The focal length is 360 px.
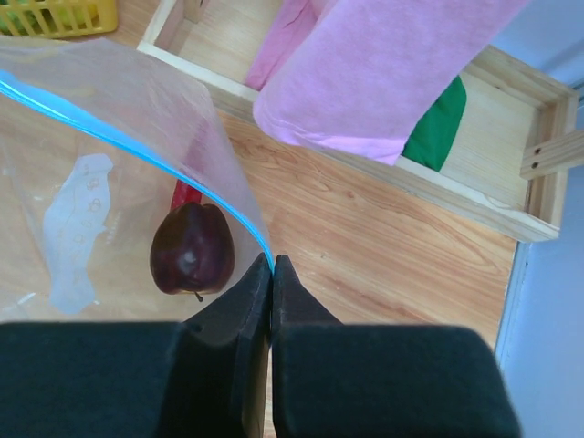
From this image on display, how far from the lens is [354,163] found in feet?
1.492

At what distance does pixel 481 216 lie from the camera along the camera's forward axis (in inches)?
18.90

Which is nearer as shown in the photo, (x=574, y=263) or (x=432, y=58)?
(x=432, y=58)

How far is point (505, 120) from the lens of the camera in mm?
540

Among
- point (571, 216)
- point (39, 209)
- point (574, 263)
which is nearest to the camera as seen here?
point (39, 209)

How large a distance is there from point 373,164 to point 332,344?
42.7cm

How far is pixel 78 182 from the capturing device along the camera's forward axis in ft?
1.249

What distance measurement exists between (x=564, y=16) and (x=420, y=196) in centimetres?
34.0

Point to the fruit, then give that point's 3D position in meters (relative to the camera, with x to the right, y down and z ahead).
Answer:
(190, 251), at (-0.076, 0.027, 0.273)

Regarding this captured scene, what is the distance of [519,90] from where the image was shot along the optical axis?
54.2cm

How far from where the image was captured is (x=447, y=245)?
0.481 metres

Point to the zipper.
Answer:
(119,138)

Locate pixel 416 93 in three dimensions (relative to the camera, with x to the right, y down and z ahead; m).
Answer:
(0.069, -0.067, 0.192)

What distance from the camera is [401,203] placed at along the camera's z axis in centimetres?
47.4

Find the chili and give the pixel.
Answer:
(186, 194)

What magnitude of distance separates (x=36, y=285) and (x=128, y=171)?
0.148m

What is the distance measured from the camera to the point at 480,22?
0.140 m

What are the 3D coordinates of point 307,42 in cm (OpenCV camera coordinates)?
(1.0, -9.3, 18.8)

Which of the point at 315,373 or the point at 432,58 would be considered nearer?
the point at 315,373

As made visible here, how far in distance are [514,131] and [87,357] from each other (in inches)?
25.27
